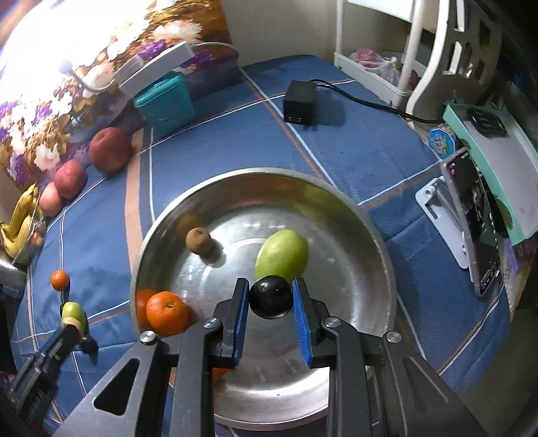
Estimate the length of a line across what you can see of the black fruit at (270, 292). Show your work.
Real size ≈ 2.6 cm
Opposite edges: (269, 275), (272, 319)
Apparent size = √((272 − 269)² + (319 − 275)²) = 44 px
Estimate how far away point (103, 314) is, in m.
0.18
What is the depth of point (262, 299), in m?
0.11
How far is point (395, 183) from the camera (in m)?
0.21
